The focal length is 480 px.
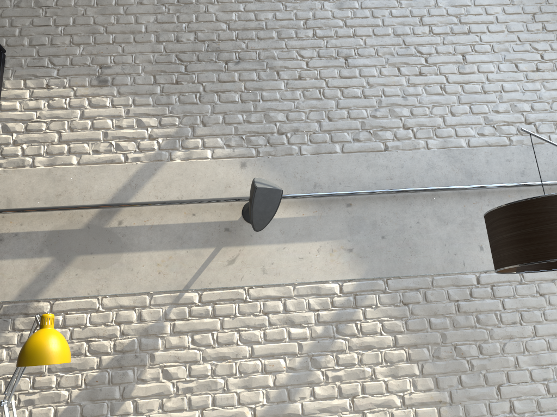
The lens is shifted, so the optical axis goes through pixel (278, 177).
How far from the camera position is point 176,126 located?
3.03 meters

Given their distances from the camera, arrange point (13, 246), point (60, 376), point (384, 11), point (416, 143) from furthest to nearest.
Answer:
1. point (384, 11)
2. point (416, 143)
3. point (13, 246)
4. point (60, 376)

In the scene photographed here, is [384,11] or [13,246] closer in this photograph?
[13,246]

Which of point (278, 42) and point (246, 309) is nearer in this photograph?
point (246, 309)

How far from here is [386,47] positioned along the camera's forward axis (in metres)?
3.29

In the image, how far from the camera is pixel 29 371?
2.56 meters

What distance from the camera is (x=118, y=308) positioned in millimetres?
2681

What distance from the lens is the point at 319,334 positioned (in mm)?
2687

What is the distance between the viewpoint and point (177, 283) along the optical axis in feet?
8.96

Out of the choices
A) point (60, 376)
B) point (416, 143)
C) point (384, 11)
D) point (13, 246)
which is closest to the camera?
point (60, 376)

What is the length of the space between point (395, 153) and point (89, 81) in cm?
201

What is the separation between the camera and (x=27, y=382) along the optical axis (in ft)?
8.34

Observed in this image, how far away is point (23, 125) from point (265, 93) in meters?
1.52

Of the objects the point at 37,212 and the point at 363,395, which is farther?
the point at 37,212

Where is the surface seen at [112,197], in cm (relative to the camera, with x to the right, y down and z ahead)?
(-99, 12, 287)

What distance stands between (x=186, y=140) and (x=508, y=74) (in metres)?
2.20

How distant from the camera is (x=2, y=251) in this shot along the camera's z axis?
274 cm

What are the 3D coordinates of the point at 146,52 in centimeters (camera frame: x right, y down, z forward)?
(-87, -83, 318)

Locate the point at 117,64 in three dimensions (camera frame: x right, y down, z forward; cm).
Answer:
(-105, -74, 315)

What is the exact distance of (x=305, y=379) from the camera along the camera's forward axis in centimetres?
261

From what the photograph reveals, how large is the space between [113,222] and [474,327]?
217 centimetres

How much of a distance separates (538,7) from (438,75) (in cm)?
98
